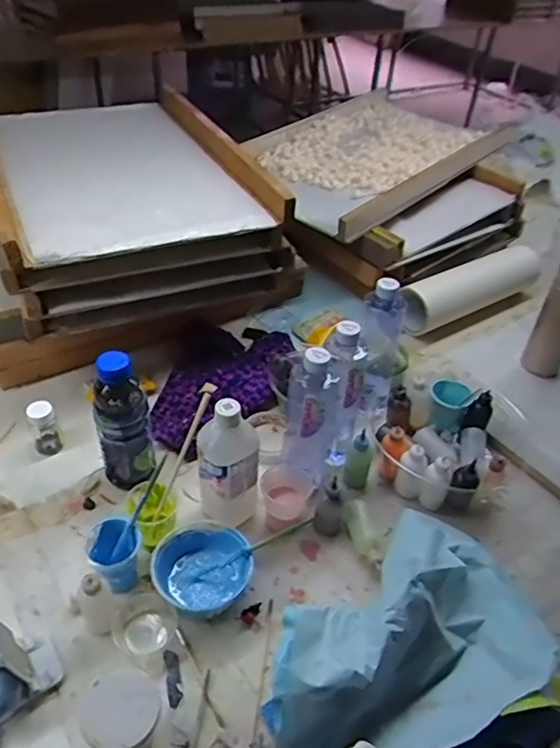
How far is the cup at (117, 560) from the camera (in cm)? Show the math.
Opposite edges: (114, 517), (114, 594)
Physical span ≈ 9.3 cm
Span in the image = 594 − 517 = 77 px
Focal length ≈ 590 px
Depth = focal length × physical span ÷ span in the image = 590 × 9.3 ÷ 77 = 71.3 cm
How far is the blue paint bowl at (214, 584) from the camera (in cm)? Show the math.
Opposite edges: (150, 570), (253, 570)
Physical span ≈ 12.5 cm
Span in the image = 253 − 150 = 103 px
Depth = focal length × physical span ÷ span in the image = 590 × 12.5 ÷ 103 = 71.6 cm
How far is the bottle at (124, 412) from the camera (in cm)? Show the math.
Opposite edges: (108, 351), (137, 485)
Physical span ≈ 18.3 cm
Span in the image = √((137 − 108)² + (485 − 351)²) = 137 px
Depth = focal length × physical span ÷ span in the image = 590 × 18.3 ÷ 137 = 78.8 cm
